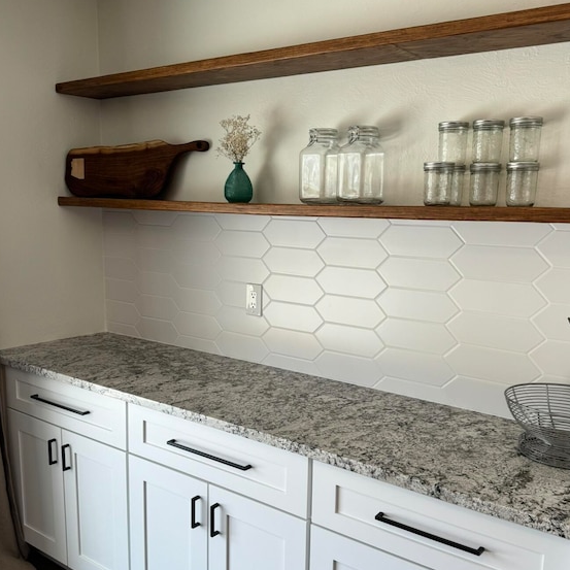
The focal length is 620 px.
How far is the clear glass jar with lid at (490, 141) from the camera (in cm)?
172.9
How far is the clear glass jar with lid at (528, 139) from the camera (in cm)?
169.1
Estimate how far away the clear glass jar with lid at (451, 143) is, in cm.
177.5
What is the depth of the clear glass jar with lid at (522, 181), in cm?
167.8
